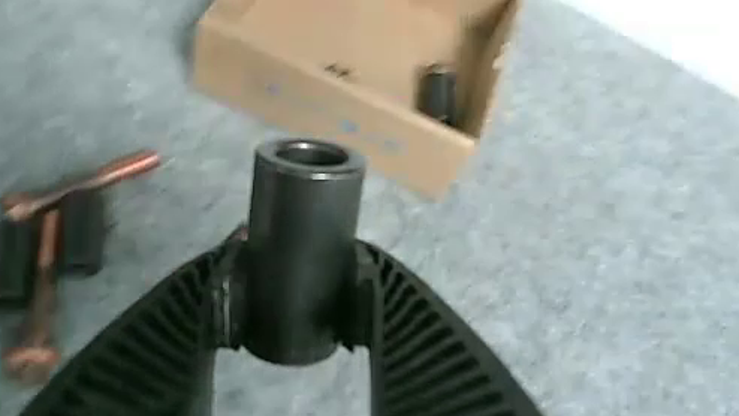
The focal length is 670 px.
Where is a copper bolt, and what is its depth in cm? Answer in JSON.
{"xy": [21, 205], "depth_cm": 29.0}
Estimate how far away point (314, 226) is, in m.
0.104
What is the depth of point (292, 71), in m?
0.329
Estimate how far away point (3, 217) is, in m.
0.297
